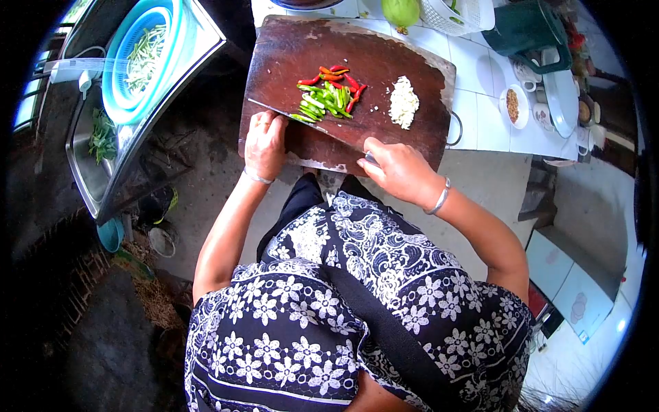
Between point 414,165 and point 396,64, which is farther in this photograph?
point 396,64

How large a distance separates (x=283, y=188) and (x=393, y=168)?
1.087 m

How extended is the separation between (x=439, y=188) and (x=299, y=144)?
256 millimetres

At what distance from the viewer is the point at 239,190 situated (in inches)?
12.97

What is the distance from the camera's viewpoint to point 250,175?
342 mm

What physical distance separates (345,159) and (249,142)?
7.03 inches

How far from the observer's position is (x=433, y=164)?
1.321 feet

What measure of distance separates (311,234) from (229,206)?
0.143 metres

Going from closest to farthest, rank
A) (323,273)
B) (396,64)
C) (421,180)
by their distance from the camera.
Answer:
(323,273) < (421,180) < (396,64)

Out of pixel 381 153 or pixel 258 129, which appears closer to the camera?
pixel 381 153

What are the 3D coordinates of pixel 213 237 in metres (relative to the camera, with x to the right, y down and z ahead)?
(-0.183, 0.055, 0.301)

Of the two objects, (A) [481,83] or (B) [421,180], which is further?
(A) [481,83]

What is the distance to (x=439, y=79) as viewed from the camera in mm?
339

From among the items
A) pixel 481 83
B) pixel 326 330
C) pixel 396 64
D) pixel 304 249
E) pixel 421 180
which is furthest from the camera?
pixel 481 83

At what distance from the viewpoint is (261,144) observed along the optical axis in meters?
0.309

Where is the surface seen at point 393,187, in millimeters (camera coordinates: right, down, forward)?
(87, -22, 273)

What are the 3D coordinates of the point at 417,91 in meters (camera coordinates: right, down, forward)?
(0.178, -0.223, 0.347)

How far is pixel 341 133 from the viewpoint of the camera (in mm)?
376

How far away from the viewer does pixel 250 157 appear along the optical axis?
328 millimetres

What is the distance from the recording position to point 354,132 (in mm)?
375

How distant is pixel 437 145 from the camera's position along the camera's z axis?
0.385m

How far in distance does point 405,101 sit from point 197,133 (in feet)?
3.879

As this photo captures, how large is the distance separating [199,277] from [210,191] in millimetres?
1116
